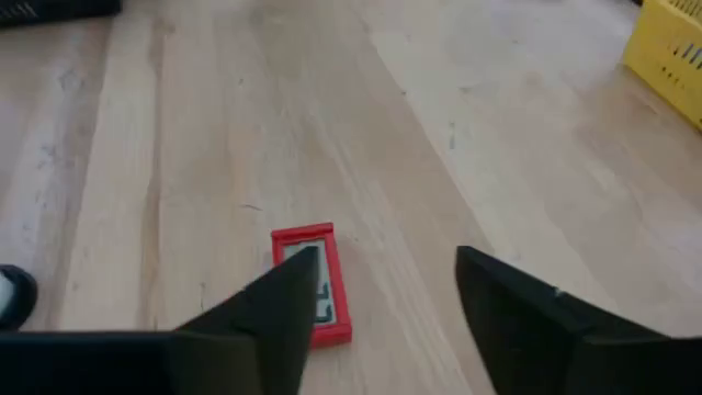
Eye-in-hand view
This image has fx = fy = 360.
1. If the robot kept only the left half of the image, would the part of the yellow tray located at 664,47 still be visible?
no
2. If the two vertical halves of the frame changed places, would the part of the yellow tray located at 664,47 be found to the left of the centre line?
yes
3. Would it be wrong to say the gripper is to the left of the red timer located at 293,239 in the wrist camera image?
yes
